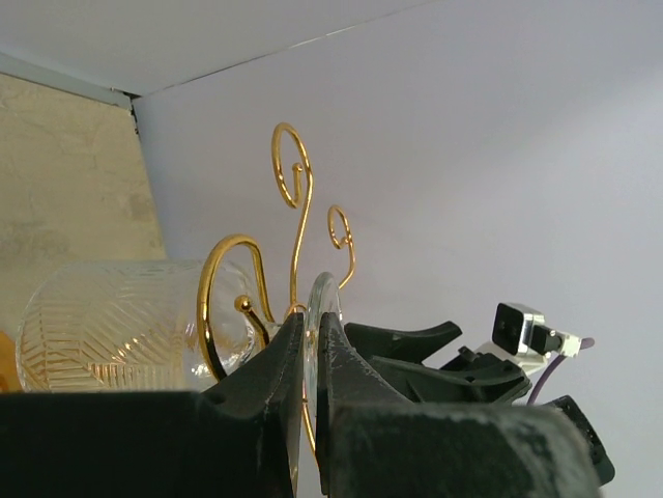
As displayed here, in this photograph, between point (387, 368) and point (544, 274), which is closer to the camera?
point (387, 368)

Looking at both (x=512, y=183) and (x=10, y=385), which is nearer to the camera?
(x=10, y=385)

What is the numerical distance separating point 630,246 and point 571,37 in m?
0.294

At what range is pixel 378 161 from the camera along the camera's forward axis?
0.595m

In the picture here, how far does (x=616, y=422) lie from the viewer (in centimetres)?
59.1

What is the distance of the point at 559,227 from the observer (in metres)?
0.566

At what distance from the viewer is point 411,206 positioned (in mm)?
596

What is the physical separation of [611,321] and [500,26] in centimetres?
44.2

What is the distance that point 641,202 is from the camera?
0.543 m

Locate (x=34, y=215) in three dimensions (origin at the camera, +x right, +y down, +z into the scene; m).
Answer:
(-0.324, -0.040, 0.426)

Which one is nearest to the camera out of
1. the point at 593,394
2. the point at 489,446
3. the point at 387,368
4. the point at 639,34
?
the point at 489,446

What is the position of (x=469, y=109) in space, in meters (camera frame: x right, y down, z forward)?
(0.188, -0.201, 0.565)

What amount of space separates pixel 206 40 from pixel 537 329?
51.4 cm

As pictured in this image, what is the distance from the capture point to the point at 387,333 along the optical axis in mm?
386

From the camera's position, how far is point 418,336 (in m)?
0.393

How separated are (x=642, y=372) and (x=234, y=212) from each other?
2.139ft

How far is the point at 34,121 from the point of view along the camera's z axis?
17.56 inches

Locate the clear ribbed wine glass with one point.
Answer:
(104, 327)
